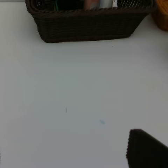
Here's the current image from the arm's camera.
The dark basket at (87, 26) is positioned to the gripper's right.
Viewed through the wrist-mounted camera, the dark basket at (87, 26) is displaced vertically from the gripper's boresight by 9mm up.
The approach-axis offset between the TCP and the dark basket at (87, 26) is 401mm.
